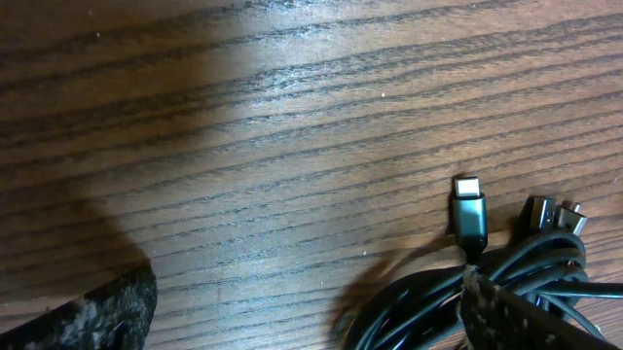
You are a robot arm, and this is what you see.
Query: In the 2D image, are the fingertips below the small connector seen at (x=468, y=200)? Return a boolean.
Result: true
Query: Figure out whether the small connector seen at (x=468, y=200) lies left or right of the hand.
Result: right
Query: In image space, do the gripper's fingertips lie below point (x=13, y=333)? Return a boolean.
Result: false
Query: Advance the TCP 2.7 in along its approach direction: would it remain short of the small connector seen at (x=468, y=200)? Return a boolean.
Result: false
